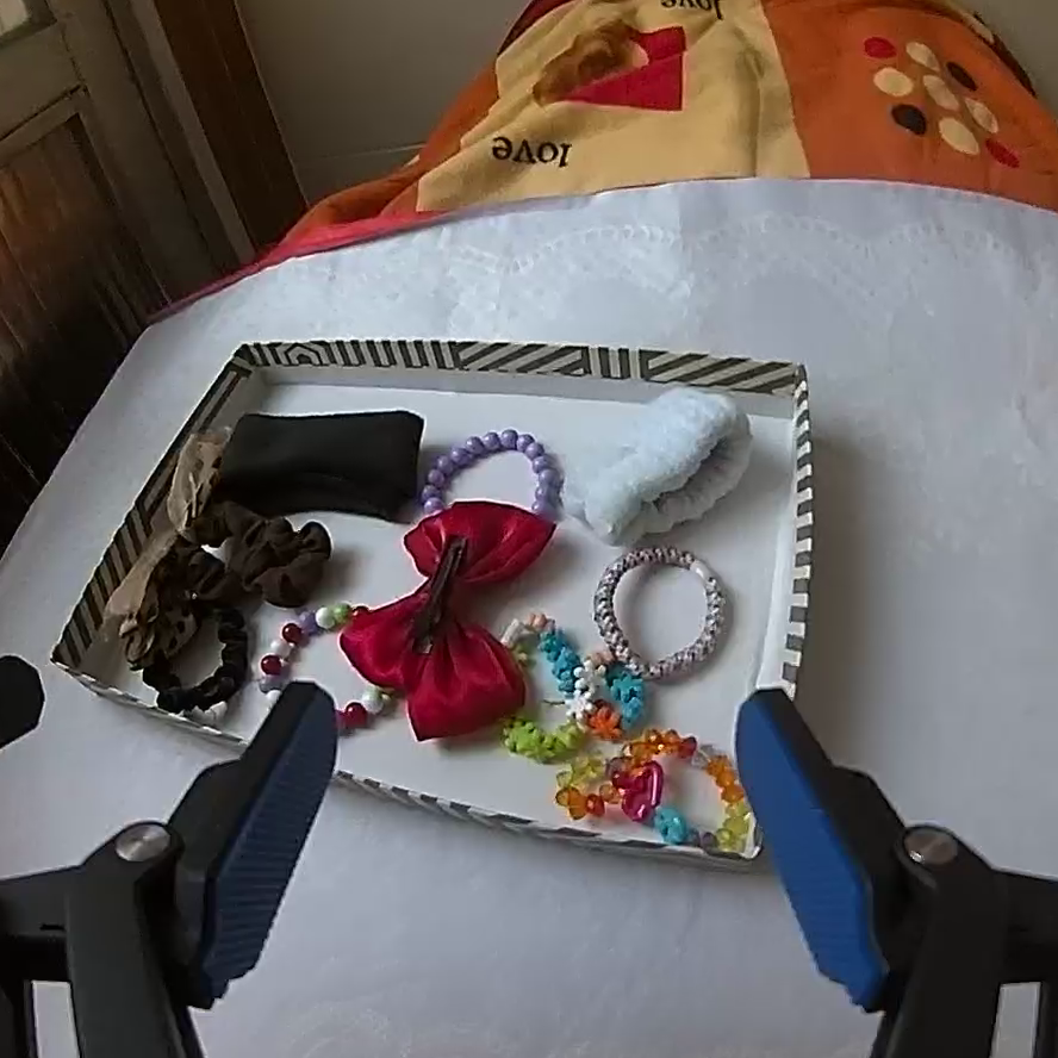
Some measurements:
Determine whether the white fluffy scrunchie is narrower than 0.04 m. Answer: no
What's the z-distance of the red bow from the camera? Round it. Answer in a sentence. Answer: It's about 0.28 m away.
